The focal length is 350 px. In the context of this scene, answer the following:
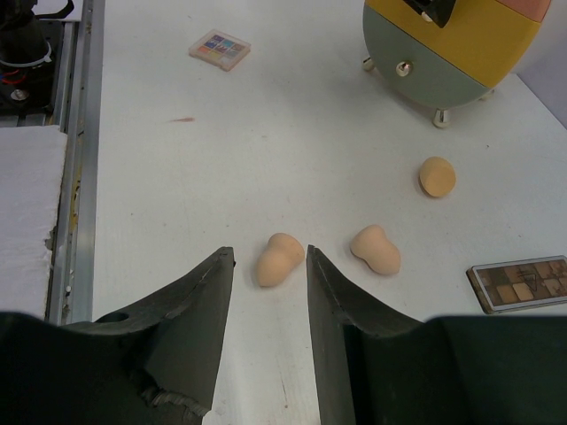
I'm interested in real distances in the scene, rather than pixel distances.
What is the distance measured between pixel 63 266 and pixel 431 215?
408mm

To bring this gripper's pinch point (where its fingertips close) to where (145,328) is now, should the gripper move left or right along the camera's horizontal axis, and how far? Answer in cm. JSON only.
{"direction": "left", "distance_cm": 1.9}

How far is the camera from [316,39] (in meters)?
0.60

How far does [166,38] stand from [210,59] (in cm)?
8.9

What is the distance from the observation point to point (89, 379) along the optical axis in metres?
0.05

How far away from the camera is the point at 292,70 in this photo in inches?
21.42

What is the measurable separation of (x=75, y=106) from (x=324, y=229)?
36.8cm

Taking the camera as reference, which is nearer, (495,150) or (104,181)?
(104,181)

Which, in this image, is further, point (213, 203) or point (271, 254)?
point (213, 203)

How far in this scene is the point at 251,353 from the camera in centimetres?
31.0

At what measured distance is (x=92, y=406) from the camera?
0.158ft

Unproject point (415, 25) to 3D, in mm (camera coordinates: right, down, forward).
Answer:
(168, -244, 436)

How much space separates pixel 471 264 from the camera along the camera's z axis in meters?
0.39

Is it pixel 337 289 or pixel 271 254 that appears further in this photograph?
pixel 271 254

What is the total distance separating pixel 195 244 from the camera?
0.36m

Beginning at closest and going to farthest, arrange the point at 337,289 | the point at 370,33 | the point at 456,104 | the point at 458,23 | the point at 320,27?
the point at 337,289
the point at 458,23
the point at 456,104
the point at 370,33
the point at 320,27

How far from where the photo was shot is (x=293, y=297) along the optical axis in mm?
344

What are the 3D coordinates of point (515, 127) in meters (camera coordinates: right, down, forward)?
(0.366, -0.143, 0.542)

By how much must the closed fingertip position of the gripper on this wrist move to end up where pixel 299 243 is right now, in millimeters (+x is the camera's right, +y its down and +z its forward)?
(22, 10, 196)

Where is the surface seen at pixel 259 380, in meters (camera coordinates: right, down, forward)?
(-0.021, 0.141, 0.299)

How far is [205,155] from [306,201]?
5.39 inches

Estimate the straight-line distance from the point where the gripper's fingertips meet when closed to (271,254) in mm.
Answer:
184

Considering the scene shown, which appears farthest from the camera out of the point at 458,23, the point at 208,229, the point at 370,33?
the point at 370,33

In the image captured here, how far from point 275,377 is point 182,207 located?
20.0 cm

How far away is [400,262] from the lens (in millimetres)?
358

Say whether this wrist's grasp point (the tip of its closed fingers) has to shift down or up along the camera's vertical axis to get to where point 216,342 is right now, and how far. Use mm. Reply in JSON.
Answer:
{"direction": "down", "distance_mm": 26}

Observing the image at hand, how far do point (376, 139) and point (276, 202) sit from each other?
0.18 m
